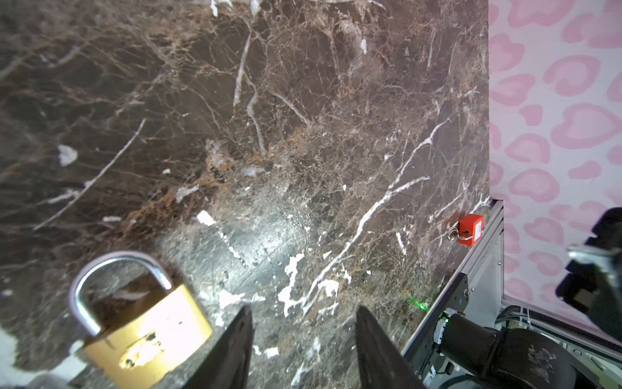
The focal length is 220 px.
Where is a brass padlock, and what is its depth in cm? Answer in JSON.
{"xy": [160, 330], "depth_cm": 11.8}
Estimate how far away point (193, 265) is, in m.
0.14
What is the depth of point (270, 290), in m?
0.17
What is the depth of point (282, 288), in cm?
17.9
